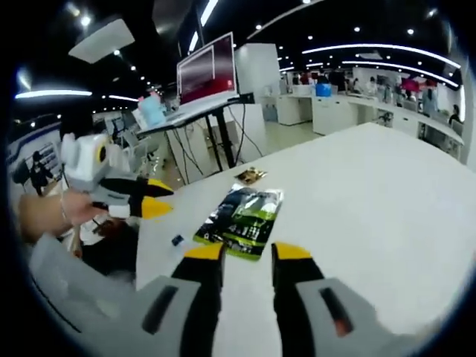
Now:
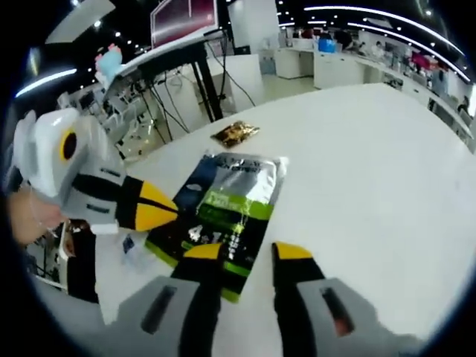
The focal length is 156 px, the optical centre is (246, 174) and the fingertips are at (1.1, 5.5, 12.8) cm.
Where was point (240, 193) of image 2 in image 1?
[257, 208]
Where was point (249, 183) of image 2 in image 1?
[263, 204]
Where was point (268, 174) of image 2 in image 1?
[273, 199]
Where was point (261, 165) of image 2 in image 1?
[269, 194]
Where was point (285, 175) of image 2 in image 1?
[283, 199]
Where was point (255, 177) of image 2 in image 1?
[266, 200]
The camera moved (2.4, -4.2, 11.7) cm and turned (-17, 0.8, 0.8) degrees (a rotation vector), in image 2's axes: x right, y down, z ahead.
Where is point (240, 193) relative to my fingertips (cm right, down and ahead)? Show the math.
Match in image 1: (257, 208)
Lens distortion: small
Corrected for the turn = (257, 208) rotated by (17, -0.8, -0.8) degrees = (255, 161)
Disparity in y = 161 - 193 = -32 px
Pixels from centre = 161 - 174 = -13 px
Depth = (focal length * move down - pixels from centre * move ahead) / disparity = (156 * (-4.2) - (-13) * 11.7) / (-32) = (-655.2 - (-152.1)) / (-32) = -503.1 / (-32) = 15.7 cm
Right of the camera = (x - centre x) * depth / focal length = (240 - 246) * 15.7 / 156 = -0.6 cm
Down from the camera = (y - centre y) * depth / focal length = (193 - 174) * 15.7 / 156 = 1.9 cm
Offset = (right, down, depth) - fingertips = (-0.6, 1.9, 15.7) - (1.1, 5.5, 12.8) = (-1.7, -3.6, 2.9) cm
Between the fingers? no
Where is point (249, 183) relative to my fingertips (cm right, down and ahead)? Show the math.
Match in image 1: (263, 204)
Lens distortion: small
Corrected for the turn = (263, 204) rotated by (17, -0.8, -0.8) degrees = (261, 157)
Disparity in y = 157 - 183 = -26 px
Pixels from centre = 157 - 174 = -17 px
Depth = (focal length * move down - pixels from centre * move ahead) / disparity = (156 * (-4.2) - (-17) * 11.7) / (-26) = (-655.2 - (-198.9)) / (-26) = -456.3 / (-26) = 17.6 cm
Right of the camera = (x - centre x) * depth / focal length = (249 - 246) * 17.6 / 156 = 0.3 cm
Down from the camera = (y - centre y) * depth / focal length = (183 - 174) * 17.6 / 156 = 1.0 cm
Offset = (right, down, depth) - fingertips = (0.3, 1.0, 17.6) - (1.1, 5.5, 12.8) = (-0.8, -4.5, 4.8) cm
Between the fingers? no
